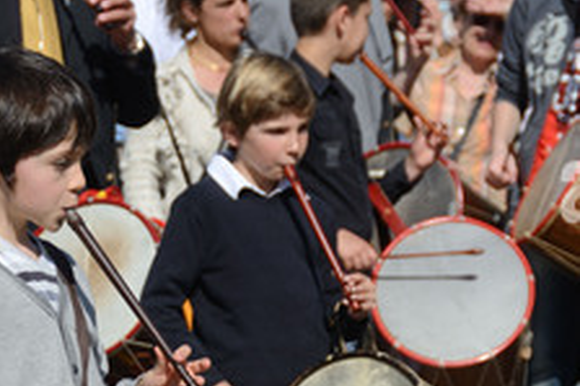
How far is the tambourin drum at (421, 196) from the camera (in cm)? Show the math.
Edges: (370, 180), (459, 180)
Real size ~ 30.4 cm
Apparent size = 459 - 370 = 89 px
Focal length ~ 2540 px
Distance from the camera = focal length * real size / apparent size = 2540 * 30.4 / 89 = 867.6 cm
